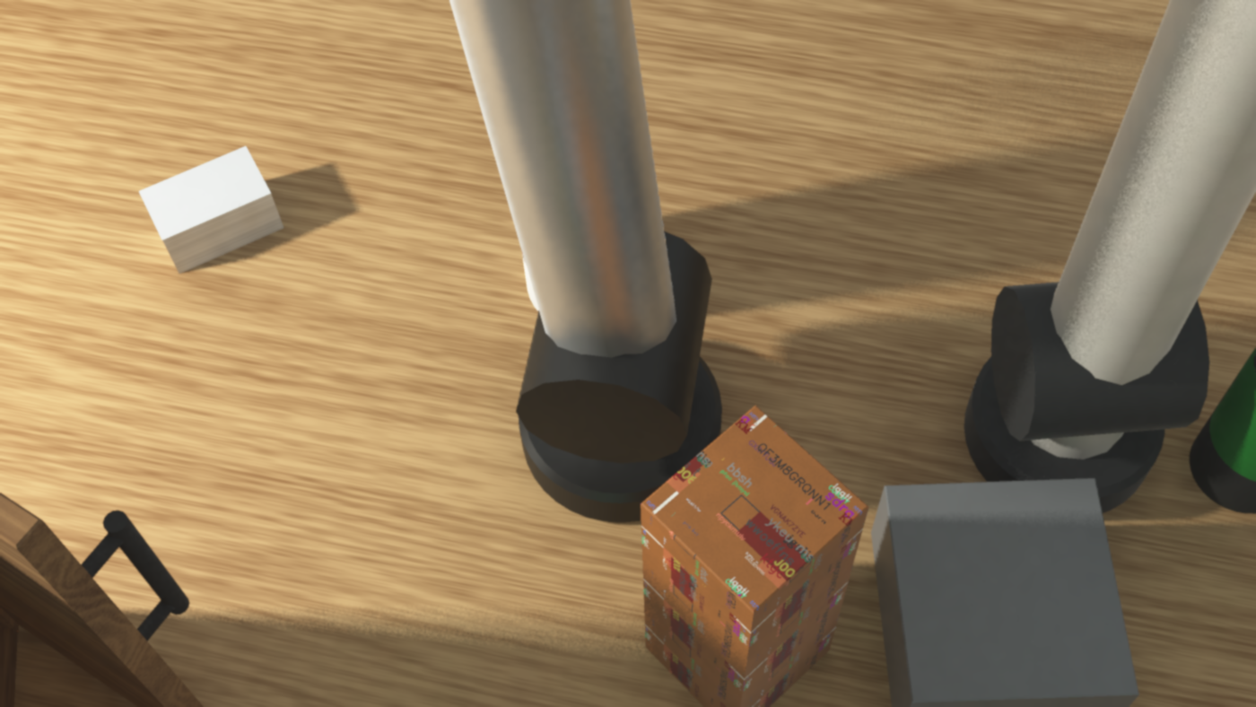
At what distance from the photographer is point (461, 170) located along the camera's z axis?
101.9 cm

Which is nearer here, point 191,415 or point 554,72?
point 554,72

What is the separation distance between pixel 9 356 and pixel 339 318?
20.6 centimetres

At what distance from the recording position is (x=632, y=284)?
2.374ft

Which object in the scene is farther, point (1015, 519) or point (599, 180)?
point (1015, 519)

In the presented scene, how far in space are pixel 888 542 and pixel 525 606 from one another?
207mm

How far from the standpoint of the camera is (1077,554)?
0.803 metres

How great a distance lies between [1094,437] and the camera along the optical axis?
840mm

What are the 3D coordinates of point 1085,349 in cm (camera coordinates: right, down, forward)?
(23.2, -0.2, 77.4)

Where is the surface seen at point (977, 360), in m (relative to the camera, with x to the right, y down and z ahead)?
(0.214, 0.004, 0.938)

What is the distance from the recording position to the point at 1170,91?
0.619 meters

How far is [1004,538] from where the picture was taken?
809 millimetres

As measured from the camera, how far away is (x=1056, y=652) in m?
0.777

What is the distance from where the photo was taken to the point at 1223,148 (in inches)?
24.61

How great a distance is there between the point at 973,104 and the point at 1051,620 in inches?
15.65

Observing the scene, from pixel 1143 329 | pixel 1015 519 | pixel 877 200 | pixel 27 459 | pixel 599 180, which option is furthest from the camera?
pixel 877 200

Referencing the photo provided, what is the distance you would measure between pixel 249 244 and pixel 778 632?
0.465m
